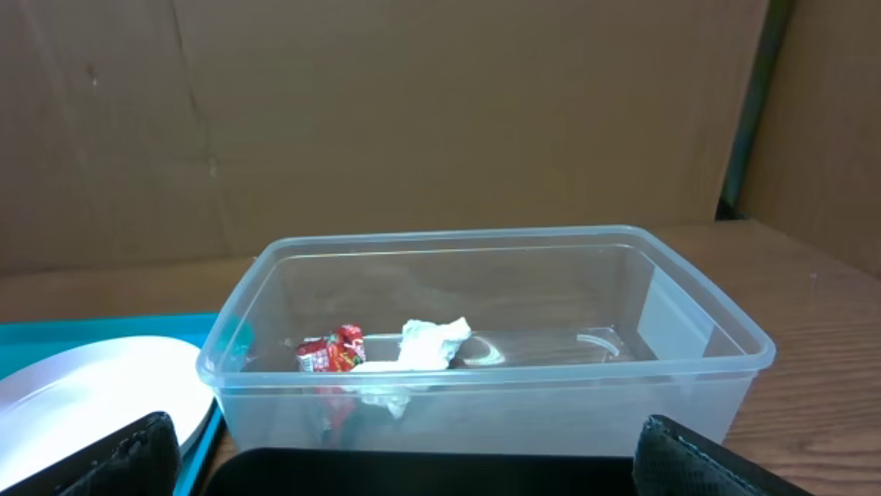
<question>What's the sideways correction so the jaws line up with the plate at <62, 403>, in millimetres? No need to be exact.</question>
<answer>left by 269 mm</answer>
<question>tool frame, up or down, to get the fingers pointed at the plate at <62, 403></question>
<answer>down</answer>
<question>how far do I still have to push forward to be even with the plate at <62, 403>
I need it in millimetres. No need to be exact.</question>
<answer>218 mm</answer>
